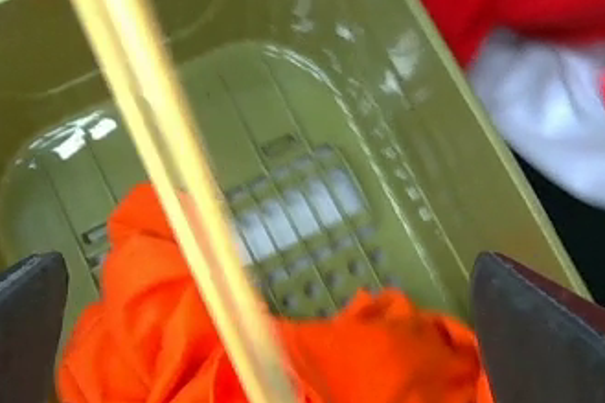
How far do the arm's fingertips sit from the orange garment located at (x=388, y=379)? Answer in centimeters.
21.2cm
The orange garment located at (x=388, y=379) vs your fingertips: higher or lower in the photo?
lower
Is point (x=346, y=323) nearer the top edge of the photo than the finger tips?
no
